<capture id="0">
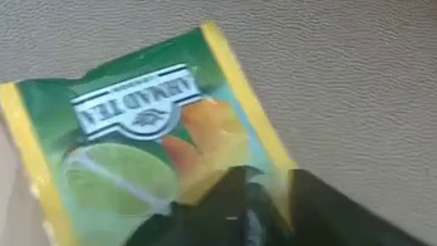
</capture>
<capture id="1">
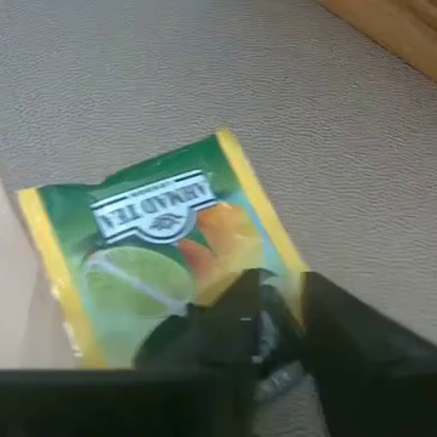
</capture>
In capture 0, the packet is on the left.
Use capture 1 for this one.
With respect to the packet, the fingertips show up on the right side of the frame.
